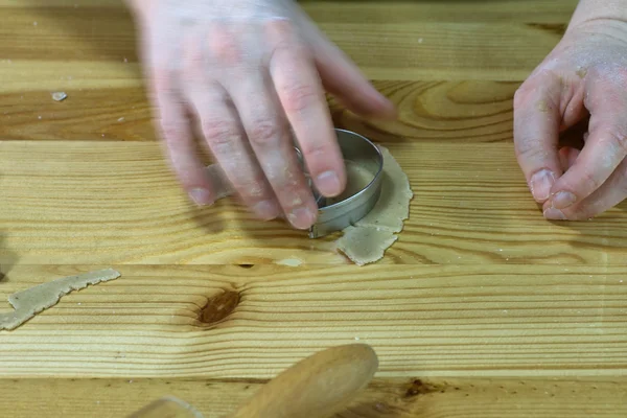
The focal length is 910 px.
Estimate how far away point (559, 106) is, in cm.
48.8
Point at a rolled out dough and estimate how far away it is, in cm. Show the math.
Position in the image: (370, 225)
Edges: (213, 185), (408, 216)
Span in pixels = √((408 - 213)² + (216 - 185)²) = 197 px
True span ≈ 10.3 cm
Distance from the camera = focal length · true span / span in pixels = 910 · 10.3 / 197 = 47.6 cm
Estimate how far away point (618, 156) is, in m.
0.45
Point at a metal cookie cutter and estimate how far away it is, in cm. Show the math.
Position in the image: (355, 186)
Edges: (327, 234), (368, 139)
Span in pixels = √((368 - 327)² + (234 - 139)²) = 103 px
True span ≈ 5.4 cm
Distance from the camera = focal length · true span / span in pixels = 910 · 5.4 / 103 = 47.7 cm
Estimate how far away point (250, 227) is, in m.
0.47
